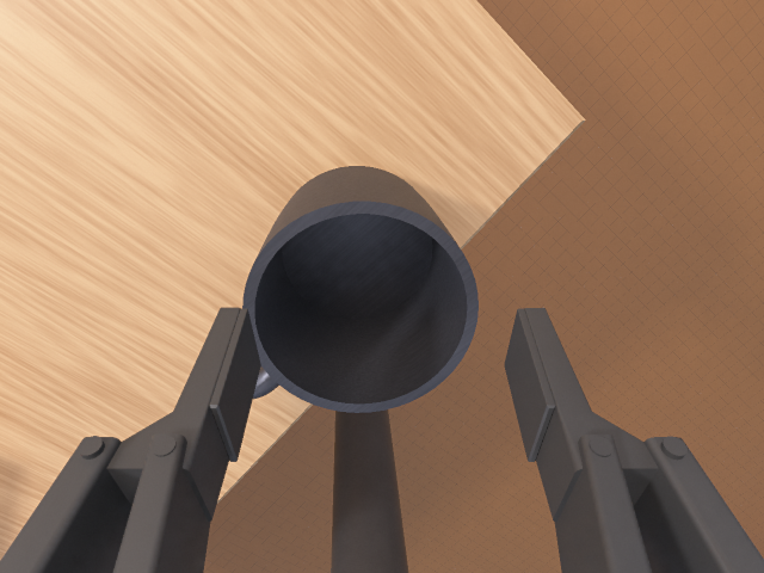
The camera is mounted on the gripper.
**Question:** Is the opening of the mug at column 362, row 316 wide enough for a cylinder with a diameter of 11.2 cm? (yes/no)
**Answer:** no

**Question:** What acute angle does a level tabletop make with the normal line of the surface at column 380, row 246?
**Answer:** 90 deg

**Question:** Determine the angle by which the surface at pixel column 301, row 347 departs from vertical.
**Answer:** 1 deg

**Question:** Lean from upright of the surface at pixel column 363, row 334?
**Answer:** 2 deg

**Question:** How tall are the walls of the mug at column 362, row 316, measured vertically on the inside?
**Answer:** 6.5 cm

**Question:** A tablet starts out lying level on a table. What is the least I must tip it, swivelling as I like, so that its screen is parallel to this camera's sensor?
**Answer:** 24 deg

